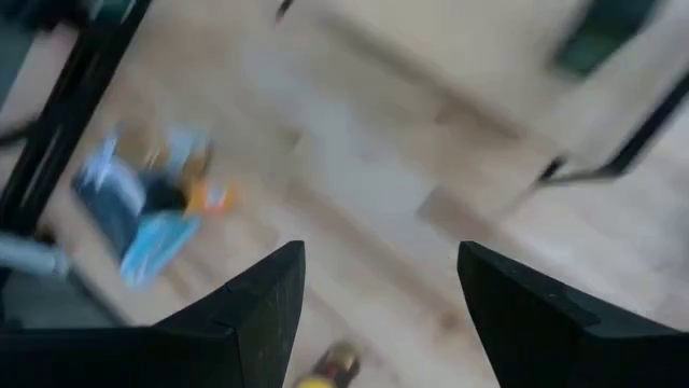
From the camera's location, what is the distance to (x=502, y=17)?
0.868ft

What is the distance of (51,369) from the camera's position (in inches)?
1.38

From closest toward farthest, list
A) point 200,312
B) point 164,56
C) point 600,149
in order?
point 200,312 < point 600,149 < point 164,56

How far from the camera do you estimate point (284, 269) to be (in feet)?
0.271

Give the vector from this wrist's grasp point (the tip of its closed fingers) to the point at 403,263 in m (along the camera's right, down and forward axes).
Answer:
(0.053, 0.064, 0.320)

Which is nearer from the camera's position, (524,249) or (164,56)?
(524,249)

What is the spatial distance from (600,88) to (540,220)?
0.587 feet

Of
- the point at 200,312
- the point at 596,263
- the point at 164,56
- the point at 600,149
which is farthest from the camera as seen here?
the point at 164,56

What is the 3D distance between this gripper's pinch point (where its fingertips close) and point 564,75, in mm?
229

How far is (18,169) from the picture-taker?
58.9 centimetres

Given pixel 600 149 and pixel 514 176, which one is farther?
pixel 514 176

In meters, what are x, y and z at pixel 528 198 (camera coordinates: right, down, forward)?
(0.199, 0.003, 0.391)

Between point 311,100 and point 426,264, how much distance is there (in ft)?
0.846

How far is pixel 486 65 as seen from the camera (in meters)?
0.267

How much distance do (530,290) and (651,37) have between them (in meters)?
0.270

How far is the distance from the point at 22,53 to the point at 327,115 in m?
0.597

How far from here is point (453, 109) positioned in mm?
414

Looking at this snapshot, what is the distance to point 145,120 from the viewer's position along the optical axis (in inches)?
21.27

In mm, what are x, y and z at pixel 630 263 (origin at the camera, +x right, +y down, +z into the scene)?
(294, 71, 364)

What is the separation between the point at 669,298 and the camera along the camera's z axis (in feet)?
1.162

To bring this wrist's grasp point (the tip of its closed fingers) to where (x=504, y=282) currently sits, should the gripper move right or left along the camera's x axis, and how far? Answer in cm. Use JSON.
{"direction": "right", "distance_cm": 2.4}

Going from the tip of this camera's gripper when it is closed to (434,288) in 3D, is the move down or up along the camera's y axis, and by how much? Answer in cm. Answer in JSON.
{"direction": "down", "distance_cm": 9.2}

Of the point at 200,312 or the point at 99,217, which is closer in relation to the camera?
the point at 200,312

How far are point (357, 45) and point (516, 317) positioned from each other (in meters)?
0.433

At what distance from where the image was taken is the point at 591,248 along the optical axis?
0.374 meters

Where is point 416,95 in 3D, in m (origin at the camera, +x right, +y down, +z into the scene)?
(0.079, -0.123, 0.426)

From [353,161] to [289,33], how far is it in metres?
0.199
